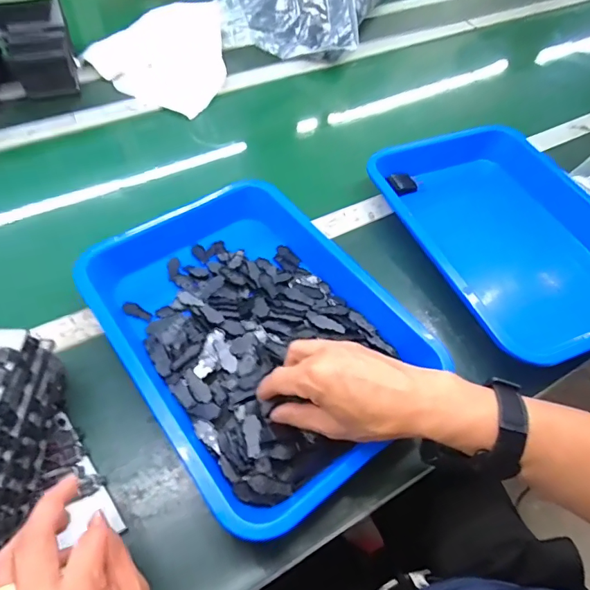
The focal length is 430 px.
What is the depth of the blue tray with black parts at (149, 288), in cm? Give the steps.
Edges: (99, 242), (326, 499)
Real span ≈ 38.8 cm
Apparent span = √((326 - 99)² + (499 - 242)²) = 343 px
Distance from the camera = focal length × real span / apparent span = 430 × 38.8 / 343 = 48.6 cm
